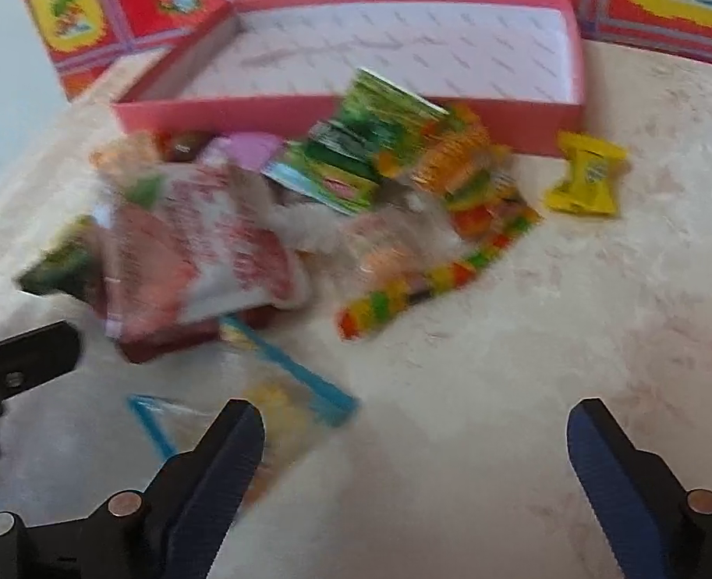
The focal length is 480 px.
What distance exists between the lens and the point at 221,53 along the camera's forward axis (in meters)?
0.349

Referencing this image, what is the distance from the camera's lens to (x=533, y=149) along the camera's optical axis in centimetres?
21.2

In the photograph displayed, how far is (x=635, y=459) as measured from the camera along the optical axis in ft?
0.249

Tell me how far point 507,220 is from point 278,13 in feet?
0.981

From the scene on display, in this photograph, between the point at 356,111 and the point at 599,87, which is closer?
the point at 356,111

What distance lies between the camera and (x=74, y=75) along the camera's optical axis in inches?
18.06

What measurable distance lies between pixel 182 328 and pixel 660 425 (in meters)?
0.157

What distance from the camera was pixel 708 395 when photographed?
12.7 centimetres

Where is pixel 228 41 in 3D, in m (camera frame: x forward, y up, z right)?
(0.363, 0.209, -0.115)

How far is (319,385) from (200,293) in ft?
0.159

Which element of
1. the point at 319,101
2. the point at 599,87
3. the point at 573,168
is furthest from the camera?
the point at 599,87

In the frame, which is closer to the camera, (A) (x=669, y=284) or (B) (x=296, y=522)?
(B) (x=296, y=522)

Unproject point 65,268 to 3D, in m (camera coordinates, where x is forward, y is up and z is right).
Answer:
(0.175, 0.008, -0.123)

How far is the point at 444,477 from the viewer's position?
0.440 feet

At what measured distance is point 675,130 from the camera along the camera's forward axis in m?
0.210

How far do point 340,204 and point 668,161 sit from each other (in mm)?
164

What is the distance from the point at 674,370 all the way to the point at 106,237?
7.99 inches

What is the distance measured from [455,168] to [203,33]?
0.925 feet

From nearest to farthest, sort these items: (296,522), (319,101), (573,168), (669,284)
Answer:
(296,522)
(669,284)
(573,168)
(319,101)

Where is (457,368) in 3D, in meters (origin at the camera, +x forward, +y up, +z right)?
(0.155, -0.026, 0.033)

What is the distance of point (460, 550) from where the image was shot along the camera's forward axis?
120 millimetres

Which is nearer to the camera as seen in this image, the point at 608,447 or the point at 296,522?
the point at 608,447

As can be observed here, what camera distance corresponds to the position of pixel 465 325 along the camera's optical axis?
0.165 m
